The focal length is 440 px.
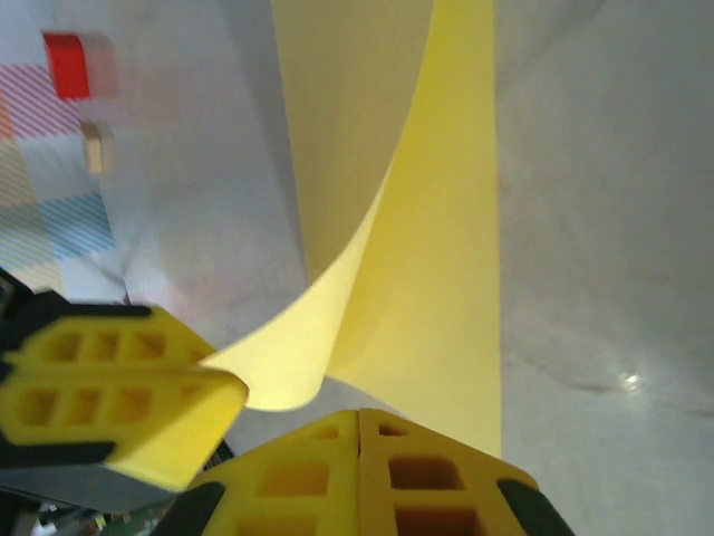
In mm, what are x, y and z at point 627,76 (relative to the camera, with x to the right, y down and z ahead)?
(52, -36, 82)

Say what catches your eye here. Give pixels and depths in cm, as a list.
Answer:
- tan block (95, 145): 50.2 cm
- sheet (447, 223): 12.7 cm

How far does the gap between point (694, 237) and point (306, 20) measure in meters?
0.134

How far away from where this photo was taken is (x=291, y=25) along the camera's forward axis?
0.522 feet

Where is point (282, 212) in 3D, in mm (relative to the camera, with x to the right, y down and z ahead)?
(-32, -26, 203)

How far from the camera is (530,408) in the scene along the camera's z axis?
0.121 m

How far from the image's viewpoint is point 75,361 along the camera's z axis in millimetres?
132

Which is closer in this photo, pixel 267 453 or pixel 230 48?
pixel 267 453

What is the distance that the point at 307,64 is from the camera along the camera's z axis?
15.8cm

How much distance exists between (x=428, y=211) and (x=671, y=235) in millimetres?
62

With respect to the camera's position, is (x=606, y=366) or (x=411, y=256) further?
(x=411, y=256)

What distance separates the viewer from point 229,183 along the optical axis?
0.243 m

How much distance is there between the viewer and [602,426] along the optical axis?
0.105 meters

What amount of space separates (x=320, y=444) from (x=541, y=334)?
0.067 m

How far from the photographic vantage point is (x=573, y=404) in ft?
0.361

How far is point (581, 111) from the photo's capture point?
0.295 ft

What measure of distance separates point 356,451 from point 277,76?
0.501 ft

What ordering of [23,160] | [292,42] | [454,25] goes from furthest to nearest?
[23,160], [292,42], [454,25]
